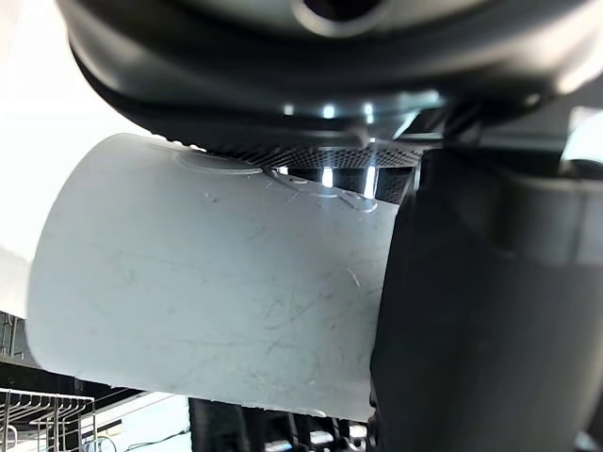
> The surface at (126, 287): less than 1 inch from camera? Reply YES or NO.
NO
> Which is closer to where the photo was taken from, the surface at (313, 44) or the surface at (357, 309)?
The surface at (313, 44)
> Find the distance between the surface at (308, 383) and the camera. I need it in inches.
2.7 inches
